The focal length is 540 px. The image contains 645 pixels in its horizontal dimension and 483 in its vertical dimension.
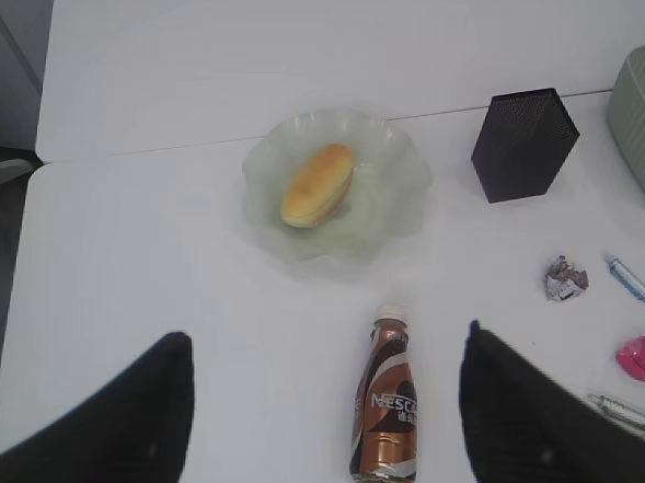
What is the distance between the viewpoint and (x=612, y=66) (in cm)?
76.2

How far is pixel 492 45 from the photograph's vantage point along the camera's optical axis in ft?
2.582

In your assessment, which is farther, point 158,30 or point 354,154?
point 158,30

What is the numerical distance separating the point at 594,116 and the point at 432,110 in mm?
211

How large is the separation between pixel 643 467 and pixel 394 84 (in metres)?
0.728

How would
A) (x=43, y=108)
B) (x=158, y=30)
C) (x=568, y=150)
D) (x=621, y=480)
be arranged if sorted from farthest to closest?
(x=158, y=30) → (x=43, y=108) → (x=568, y=150) → (x=621, y=480)

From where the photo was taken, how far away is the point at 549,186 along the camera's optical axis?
666mm

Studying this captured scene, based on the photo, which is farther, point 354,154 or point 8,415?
point 354,154

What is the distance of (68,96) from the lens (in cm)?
74.9

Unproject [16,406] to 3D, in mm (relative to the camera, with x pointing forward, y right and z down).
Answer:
(544, -304, 165)

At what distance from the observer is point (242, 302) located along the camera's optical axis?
0.595m

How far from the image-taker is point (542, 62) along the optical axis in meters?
0.768

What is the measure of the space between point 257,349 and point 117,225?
0.770 ft

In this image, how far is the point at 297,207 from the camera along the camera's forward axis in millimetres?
584

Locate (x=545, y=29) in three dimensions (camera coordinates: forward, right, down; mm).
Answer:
(801, 331, -315)

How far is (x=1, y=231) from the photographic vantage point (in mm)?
1447

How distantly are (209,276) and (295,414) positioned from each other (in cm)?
18.1

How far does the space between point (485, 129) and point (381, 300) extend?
0.763ft

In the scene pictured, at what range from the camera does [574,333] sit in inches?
22.61

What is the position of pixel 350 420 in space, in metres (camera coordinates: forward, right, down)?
(0.533, 0.028, 0.174)

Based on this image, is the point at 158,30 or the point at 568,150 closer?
the point at 568,150

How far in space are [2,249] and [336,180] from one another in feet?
3.930

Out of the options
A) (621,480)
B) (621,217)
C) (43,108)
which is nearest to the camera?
(621,480)
